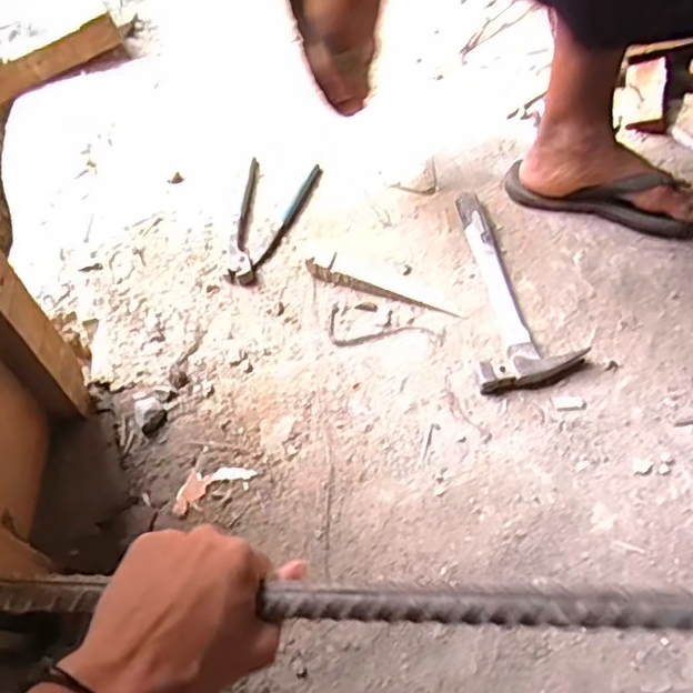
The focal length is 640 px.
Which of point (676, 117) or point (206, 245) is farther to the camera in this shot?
point (676, 117)

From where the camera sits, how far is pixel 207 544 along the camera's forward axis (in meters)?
0.36

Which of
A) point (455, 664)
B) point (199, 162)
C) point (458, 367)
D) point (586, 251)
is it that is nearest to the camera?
point (455, 664)

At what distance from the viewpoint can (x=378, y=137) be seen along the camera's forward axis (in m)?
0.96

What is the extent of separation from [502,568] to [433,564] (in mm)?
66

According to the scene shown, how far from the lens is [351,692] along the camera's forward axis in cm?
55.6

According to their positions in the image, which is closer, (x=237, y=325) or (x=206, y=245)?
(x=237, y=325)

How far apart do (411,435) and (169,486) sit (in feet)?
0.86

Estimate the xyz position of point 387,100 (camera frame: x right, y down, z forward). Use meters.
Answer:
(0.064, -0.389, 1.008)

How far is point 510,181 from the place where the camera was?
2.875 feet

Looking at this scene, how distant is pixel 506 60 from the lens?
3.415 feet

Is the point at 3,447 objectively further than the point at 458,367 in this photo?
No

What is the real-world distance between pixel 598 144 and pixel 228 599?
679 millimetres

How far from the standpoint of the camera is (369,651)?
57.6 cm

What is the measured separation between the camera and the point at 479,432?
696 mm

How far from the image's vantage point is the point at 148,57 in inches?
43.26

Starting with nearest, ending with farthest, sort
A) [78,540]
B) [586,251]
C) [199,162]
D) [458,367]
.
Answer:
[78,540], [458,367], [586,251], [199,162]

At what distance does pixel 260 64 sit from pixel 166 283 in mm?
464

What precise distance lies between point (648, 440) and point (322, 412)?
353 millimetres

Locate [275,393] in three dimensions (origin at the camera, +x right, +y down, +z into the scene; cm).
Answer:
(-8.0, 5.4, 72.6)

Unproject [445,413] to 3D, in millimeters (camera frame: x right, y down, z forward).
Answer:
(111, 75, 709)

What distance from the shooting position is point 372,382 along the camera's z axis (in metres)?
0.73

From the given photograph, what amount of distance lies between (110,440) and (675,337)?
0.66 m
